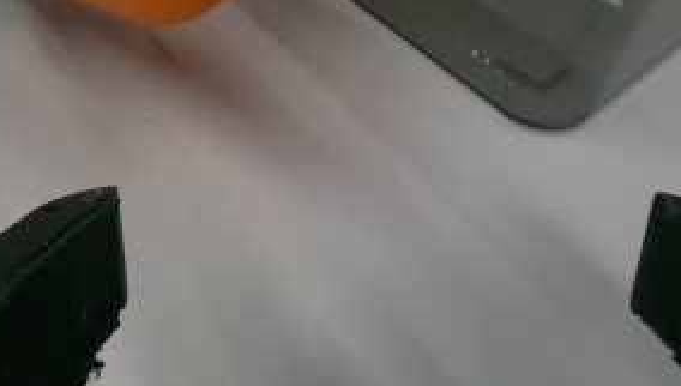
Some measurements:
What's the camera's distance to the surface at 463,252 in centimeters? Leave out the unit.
16.2
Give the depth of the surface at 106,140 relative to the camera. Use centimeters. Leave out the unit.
18.7
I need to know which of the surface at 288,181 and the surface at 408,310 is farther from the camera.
surface at 288,181
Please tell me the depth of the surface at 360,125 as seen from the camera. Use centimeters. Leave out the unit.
18.8
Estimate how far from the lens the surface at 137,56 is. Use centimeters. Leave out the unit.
21.0
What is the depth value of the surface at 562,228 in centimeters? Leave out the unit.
16.6
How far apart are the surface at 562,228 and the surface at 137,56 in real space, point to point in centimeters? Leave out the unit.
17.3
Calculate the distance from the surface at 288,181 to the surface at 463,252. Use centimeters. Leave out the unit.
6.1
